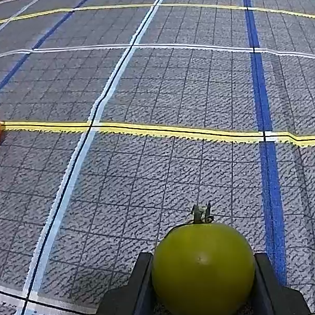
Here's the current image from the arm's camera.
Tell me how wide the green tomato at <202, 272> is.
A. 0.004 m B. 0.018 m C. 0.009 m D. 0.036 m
D
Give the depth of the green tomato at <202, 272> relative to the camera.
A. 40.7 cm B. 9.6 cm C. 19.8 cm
B
